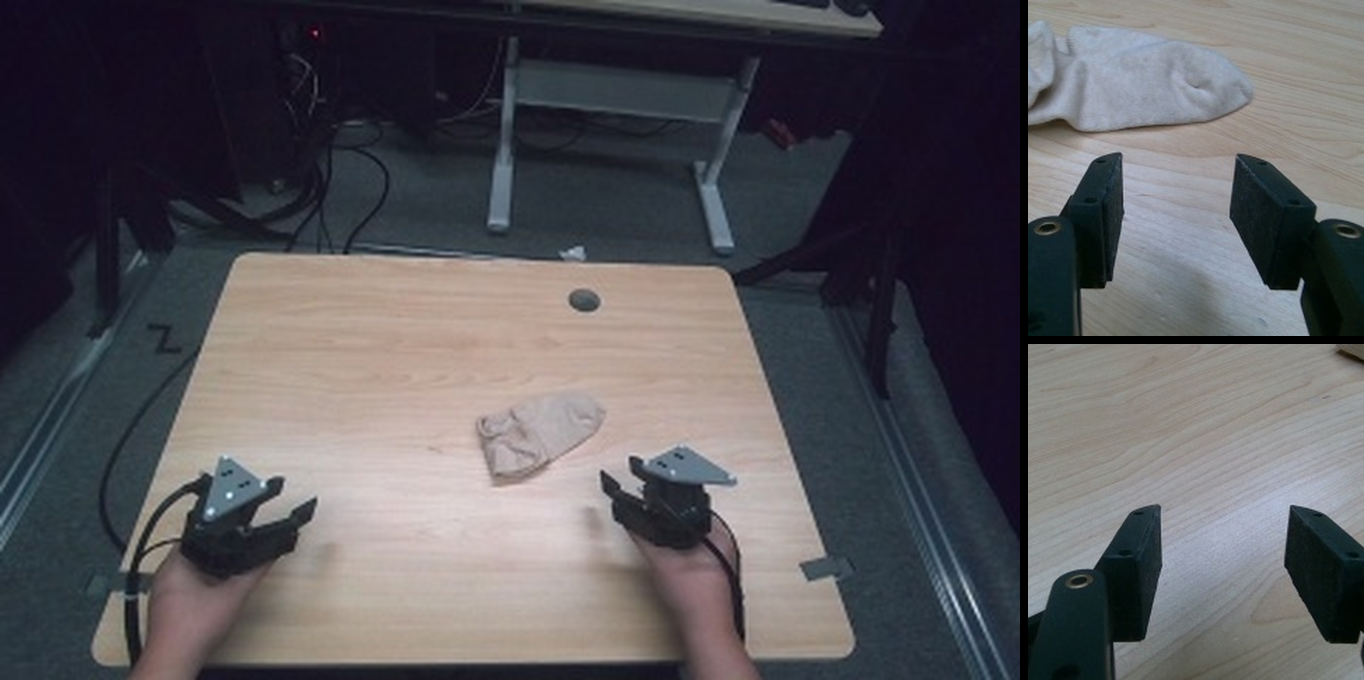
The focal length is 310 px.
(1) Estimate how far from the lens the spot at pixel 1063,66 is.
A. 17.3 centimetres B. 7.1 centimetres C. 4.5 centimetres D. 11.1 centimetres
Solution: A.
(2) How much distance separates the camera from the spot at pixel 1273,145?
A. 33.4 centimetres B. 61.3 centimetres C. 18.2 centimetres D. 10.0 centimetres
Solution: C.
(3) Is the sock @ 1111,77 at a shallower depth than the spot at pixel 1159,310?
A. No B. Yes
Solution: A.
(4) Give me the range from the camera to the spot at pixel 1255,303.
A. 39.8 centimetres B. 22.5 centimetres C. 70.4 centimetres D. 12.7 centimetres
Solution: D.
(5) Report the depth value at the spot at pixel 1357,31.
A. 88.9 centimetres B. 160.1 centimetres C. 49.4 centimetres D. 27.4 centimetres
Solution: D.
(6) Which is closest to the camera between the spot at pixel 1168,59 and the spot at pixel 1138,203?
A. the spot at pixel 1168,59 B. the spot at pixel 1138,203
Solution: B.
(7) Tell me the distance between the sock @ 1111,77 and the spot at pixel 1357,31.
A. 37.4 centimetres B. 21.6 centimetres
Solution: B.
